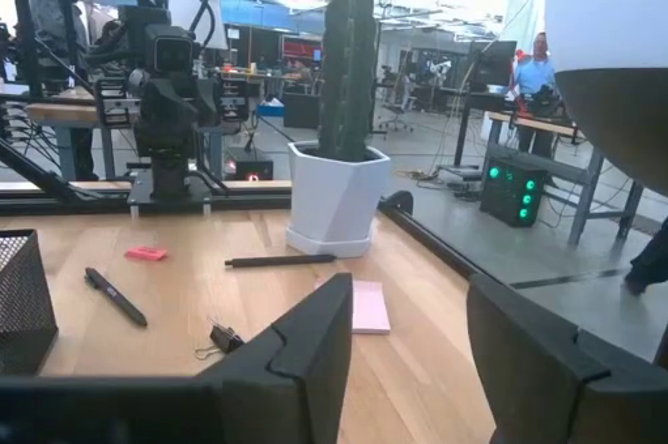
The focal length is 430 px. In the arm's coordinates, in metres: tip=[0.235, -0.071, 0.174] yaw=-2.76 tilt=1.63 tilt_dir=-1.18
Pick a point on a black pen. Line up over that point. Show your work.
Black pen: at (97, 281)
Spot straight below the gripper: below the picture
Offset right in the picture ≈ -0.285 m
Offset up in the picture ≈ 0.311 m
Picture right, in the arm's axes = (cos(yaw), sin(yaw)) = (cos(-2.76), sin(-2.76)) = (-0.928, -0.372)
Picture up, in the arm's axes = (-sin(yaw), cos(yaw)) = (0.372, -0.928)
Move = offset right × picture right + offset up × picture up = -0.285 × (-0.928, -0.372) + 0.311 × (0.372, -0.928) = (0.380, -0.183) m
Goal = tip + move = (0.235, -0.071) + (0.380, -0.183) = (0.615, -0.254) m
Distance to move = √(0.380² + (-0.183)²) = 0.422 m
Already lined up (within 0.02 m)? 0.422 ≥ 0.02, so no
